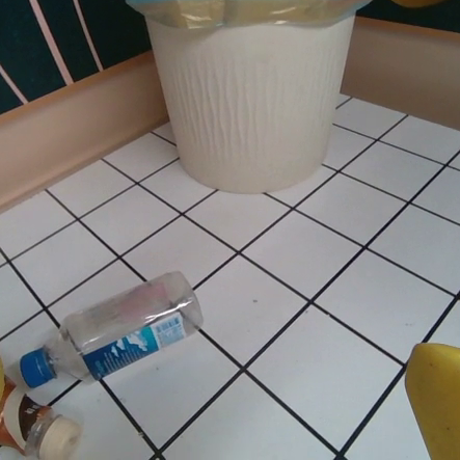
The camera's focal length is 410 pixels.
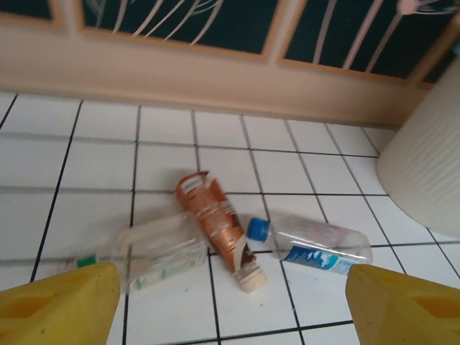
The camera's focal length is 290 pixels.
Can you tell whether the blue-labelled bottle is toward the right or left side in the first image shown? Left
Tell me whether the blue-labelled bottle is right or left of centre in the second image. Right
